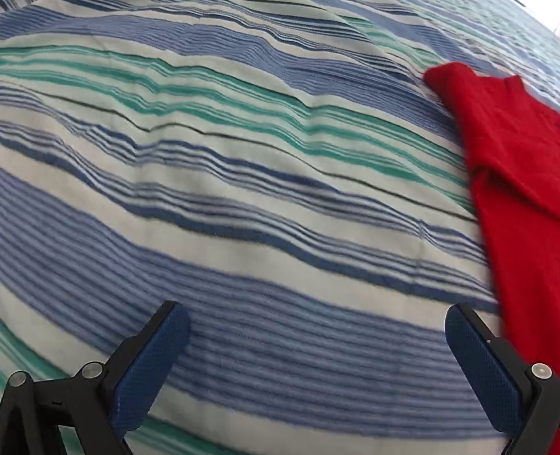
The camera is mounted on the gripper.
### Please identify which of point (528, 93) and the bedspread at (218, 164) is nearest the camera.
The bedspread at (218, 164)

